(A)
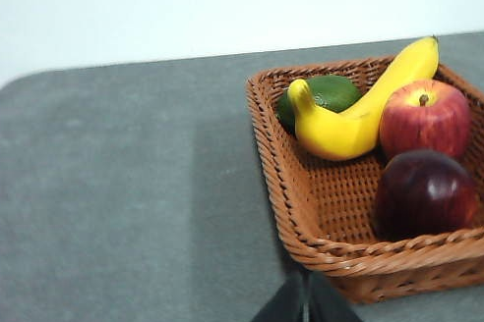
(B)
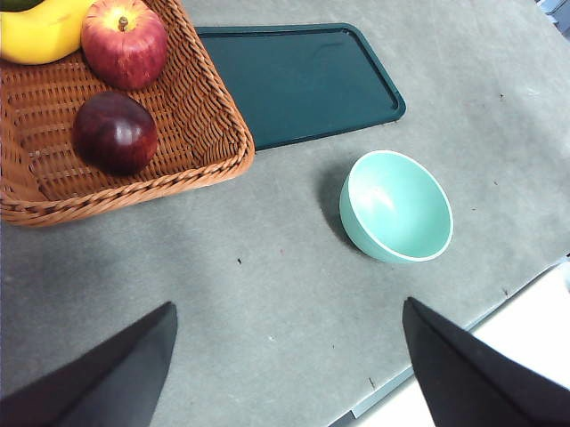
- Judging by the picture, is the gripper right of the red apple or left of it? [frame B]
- right
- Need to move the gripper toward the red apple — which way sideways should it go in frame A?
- right
